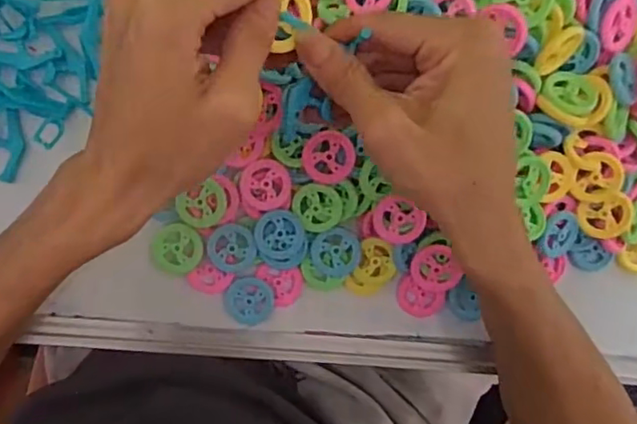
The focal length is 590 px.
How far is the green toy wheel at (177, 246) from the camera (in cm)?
35.8
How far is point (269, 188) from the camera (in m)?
0.348
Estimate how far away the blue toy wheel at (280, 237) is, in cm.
35.6
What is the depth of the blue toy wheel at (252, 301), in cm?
36.5
